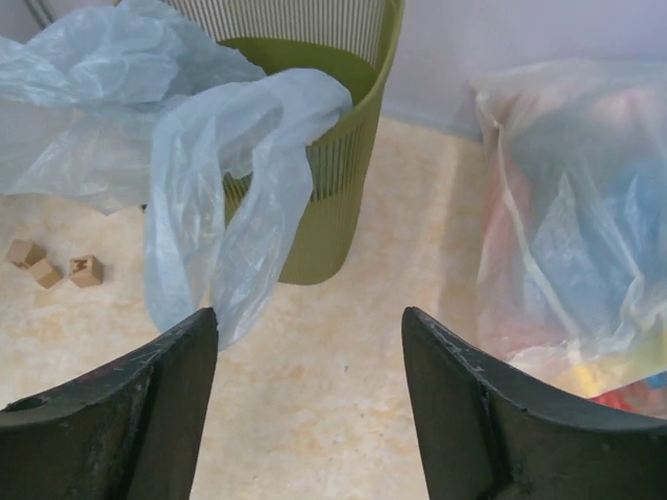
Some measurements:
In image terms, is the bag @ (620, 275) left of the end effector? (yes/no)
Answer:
No
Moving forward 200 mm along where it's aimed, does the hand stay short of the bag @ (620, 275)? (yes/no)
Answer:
No
